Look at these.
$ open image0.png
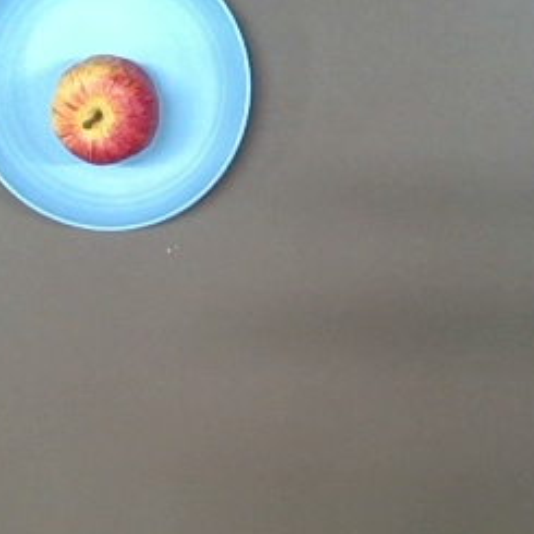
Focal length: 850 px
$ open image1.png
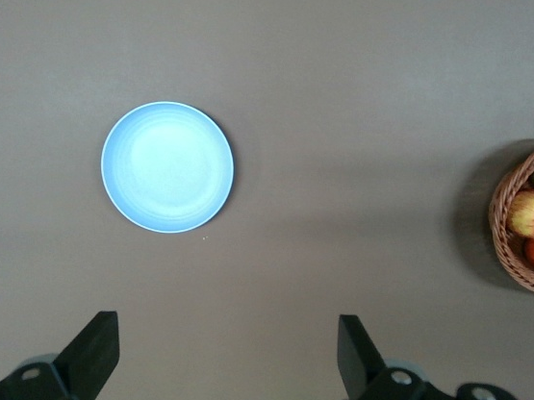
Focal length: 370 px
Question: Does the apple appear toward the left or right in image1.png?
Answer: Right

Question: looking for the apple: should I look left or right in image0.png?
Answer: Left

